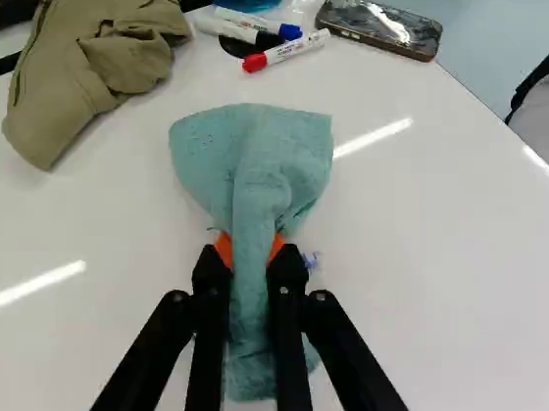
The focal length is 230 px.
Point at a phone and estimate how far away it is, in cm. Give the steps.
Location: (382, 26)
Edge pixels: (322, 7), (439, 44)
Span in pixels = √((439 − 322)² + (44 − 7)²) = 123 px
Real span ≈ 16.1 cm
Depth = focal length × real span / span in pixels = 230 × 16.1 / 123 = 30.1 cm
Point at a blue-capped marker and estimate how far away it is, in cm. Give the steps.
Location: (287, 31)
Edge pixels: (215, 14), (301, 35)
Span in pixels = √((301 − 215)² + (35 − 14)²) = 89 px
Real span ≈ 11.9 cm
Depth = focal length × real span / span in pixels = 230 × 11.9 / 89 = 30.8 cm
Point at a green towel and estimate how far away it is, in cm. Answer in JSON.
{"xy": [254, 161], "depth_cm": 14.8}
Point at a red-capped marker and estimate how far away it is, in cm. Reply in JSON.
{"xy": [254, 62], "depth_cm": 28.1}
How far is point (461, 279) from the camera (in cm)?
19.5
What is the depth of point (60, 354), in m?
0.176
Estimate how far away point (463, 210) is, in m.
0.219
